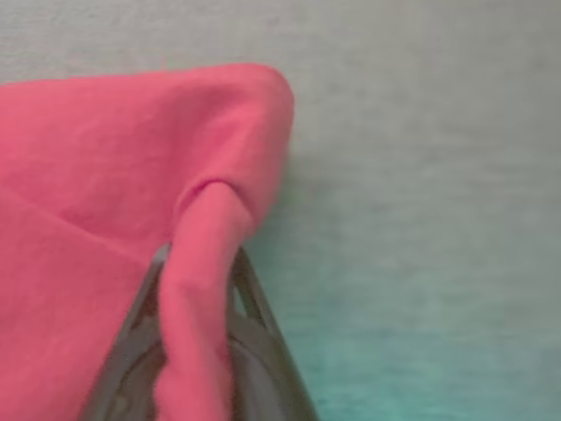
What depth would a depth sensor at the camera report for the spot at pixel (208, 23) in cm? 19.0 cm
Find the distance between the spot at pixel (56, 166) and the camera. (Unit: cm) 11.6 cm
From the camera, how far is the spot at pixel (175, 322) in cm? 7.6 cm
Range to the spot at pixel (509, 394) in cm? 10.9 cm
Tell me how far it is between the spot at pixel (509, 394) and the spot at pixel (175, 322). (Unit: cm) 7.5 cm
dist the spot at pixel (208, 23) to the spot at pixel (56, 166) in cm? 10.1 cm
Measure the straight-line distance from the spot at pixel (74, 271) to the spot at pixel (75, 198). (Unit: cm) 2.1 cm
